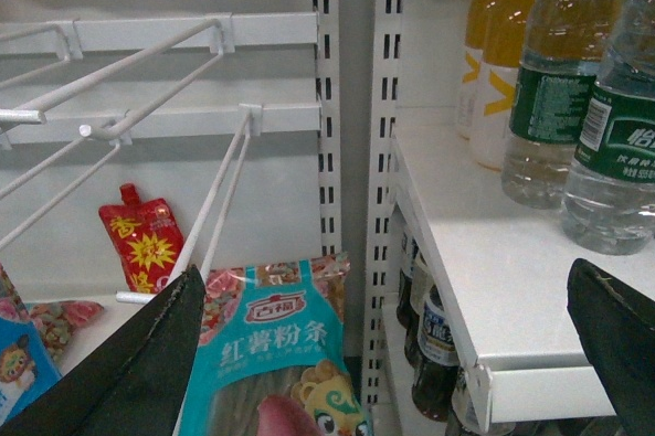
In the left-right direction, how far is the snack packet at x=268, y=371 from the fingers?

Roughly 8.6 centimeters to the left for the snack packet at x=268, y=371.

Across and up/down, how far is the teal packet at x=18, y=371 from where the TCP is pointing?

27.0 centimeters to the left and 23.6 centimeters down to line up with the teal packet at x=18, y=371.

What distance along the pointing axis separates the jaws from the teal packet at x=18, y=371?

Around 15.7 centimeters forward.

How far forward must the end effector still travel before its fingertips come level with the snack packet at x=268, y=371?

22.5 centimeters along the approach axis.

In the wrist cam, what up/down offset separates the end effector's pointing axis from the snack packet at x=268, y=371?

You need 32.7 centimeters down.

